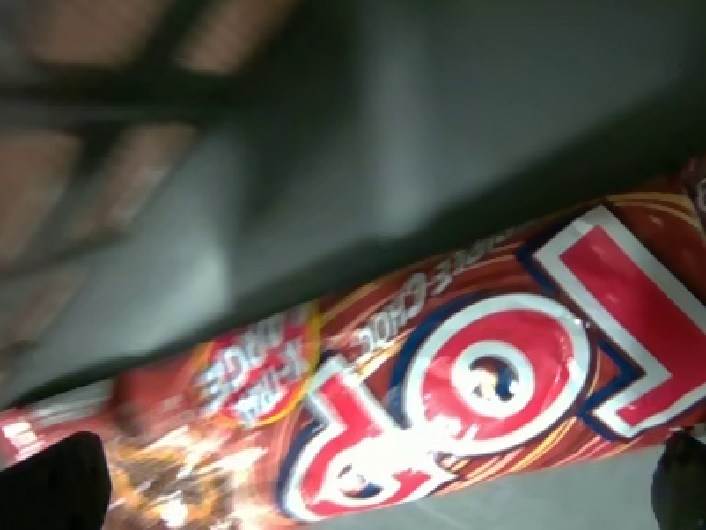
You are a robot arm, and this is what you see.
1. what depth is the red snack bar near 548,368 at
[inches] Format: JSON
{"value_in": 3.6}
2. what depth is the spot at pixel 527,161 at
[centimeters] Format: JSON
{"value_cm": 9.3}
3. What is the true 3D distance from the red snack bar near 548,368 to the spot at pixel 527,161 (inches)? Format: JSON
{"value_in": 1.3}
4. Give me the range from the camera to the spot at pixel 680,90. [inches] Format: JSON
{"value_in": 3.3}
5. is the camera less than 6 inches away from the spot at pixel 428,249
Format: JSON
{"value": true}
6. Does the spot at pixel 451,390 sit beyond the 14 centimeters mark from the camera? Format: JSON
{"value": false}
